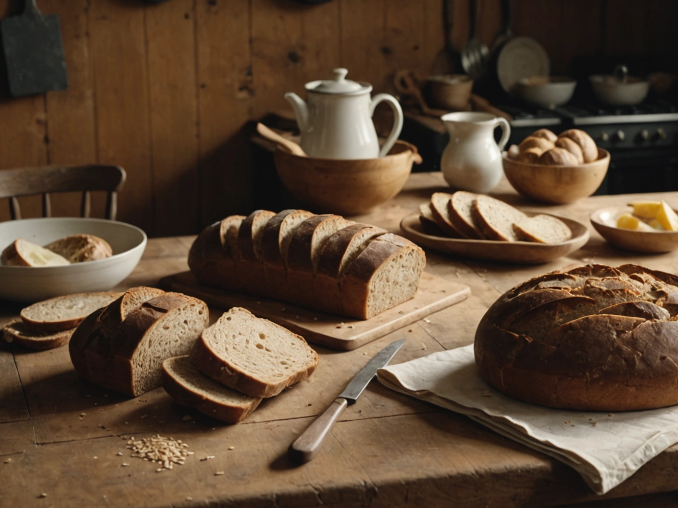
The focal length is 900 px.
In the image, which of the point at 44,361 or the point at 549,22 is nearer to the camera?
the point at 44,361

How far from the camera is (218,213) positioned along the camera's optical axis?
12.0 feet

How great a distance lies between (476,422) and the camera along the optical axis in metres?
1.09

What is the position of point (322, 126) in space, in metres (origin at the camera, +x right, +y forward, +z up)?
(-0.04, 2.07, 0.29)

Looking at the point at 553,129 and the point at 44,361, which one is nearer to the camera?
the point at 44,361

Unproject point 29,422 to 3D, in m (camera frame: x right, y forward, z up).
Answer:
(-0.37, 1.12, -0.21)

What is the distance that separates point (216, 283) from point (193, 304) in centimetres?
33

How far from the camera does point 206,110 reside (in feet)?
11.5

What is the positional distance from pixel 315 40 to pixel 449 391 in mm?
2619

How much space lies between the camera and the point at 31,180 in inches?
91.4

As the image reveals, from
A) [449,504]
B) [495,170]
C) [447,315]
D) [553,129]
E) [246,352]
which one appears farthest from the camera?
[553,129]

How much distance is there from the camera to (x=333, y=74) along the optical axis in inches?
82.3

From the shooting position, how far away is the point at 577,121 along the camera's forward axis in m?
3.25

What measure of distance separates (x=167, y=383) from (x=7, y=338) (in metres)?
0.38

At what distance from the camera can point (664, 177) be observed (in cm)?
343

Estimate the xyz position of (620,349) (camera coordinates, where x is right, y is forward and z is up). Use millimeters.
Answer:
(338, 1066, -114)

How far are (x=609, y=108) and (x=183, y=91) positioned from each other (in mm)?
1627

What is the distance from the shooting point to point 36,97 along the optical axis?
10.9 feet

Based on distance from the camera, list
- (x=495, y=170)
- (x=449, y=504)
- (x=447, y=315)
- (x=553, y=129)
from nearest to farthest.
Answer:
(x=449, y=504), (x=447, y=315), (x=495, y=170), (x=553, y=129)

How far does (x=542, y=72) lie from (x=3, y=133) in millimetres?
2114

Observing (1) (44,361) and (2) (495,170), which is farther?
(2) (495,170)

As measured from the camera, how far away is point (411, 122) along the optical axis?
3.35 m

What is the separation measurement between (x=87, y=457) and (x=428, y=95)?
278 cm
